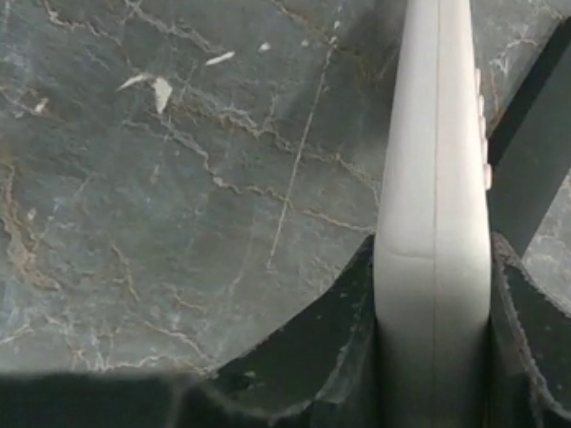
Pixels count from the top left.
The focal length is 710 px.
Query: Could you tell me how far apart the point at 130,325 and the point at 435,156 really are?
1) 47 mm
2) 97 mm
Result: 2
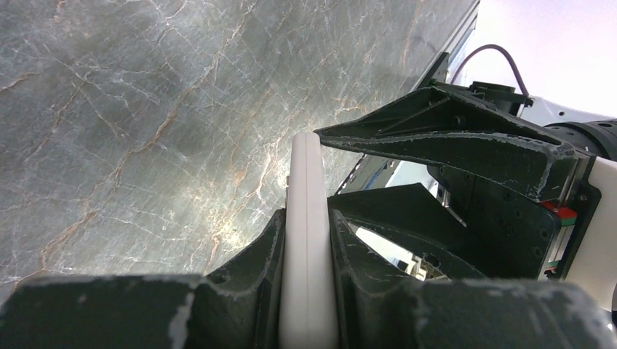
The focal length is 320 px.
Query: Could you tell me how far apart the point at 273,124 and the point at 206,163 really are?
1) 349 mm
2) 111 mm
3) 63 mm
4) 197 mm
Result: 3
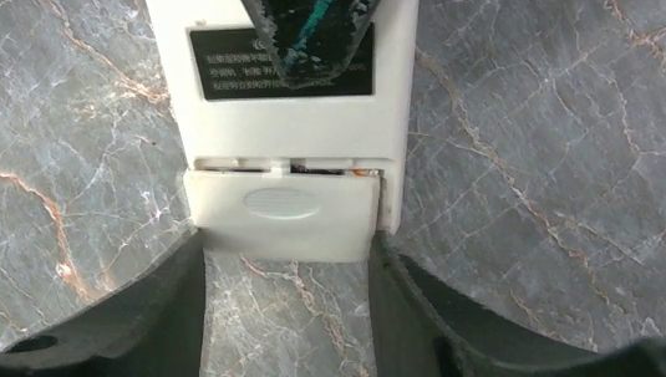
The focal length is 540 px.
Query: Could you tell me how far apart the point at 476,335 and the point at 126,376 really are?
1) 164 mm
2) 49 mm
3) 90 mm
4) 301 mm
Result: 2
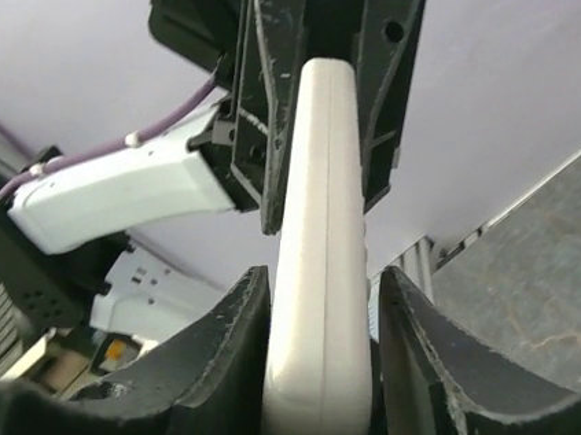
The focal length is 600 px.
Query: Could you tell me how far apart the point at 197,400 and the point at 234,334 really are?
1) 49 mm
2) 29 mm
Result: 2
